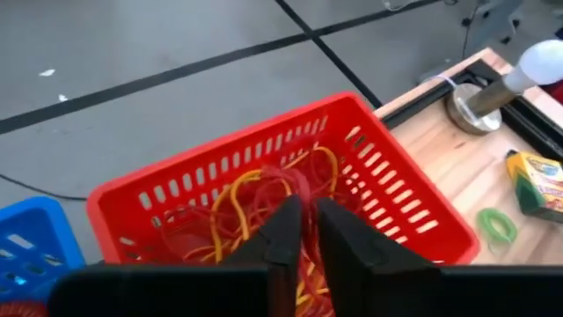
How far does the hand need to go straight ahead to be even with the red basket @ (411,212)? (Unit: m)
0.051 m
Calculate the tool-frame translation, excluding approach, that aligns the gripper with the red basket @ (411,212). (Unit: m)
right 0.065 m, then down 0.030 m
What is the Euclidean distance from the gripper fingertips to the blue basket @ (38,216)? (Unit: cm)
10.5 cm
